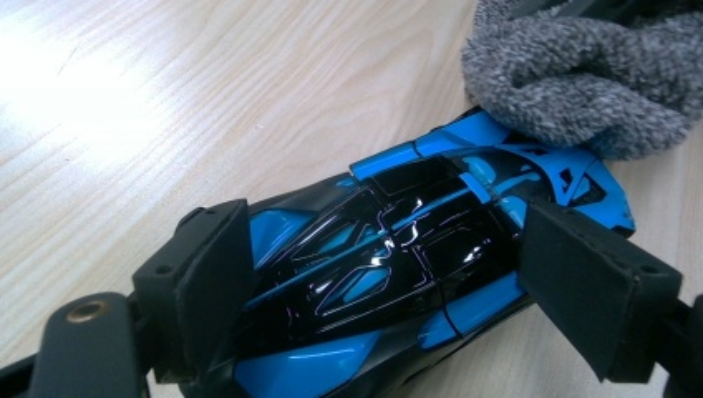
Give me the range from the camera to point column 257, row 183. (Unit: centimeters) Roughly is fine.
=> 15
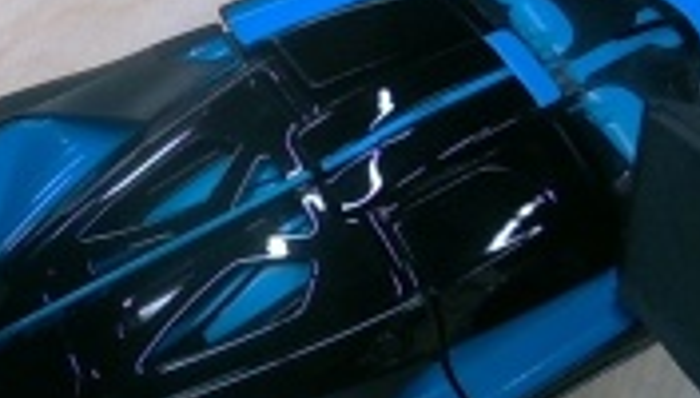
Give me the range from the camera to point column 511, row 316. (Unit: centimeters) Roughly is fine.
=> 11
